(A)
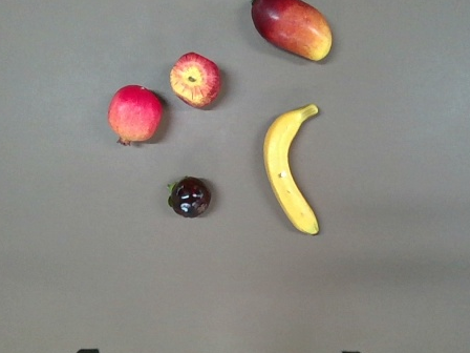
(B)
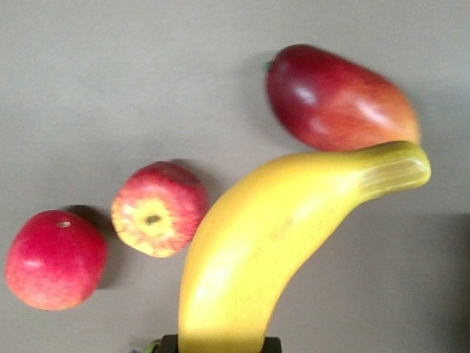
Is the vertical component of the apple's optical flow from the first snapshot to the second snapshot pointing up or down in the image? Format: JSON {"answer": "down"}
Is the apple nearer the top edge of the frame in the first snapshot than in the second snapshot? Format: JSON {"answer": "yes"}
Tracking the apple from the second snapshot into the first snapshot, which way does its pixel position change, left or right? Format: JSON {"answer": "right"}
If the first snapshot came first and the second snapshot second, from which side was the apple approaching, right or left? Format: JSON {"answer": "right"}
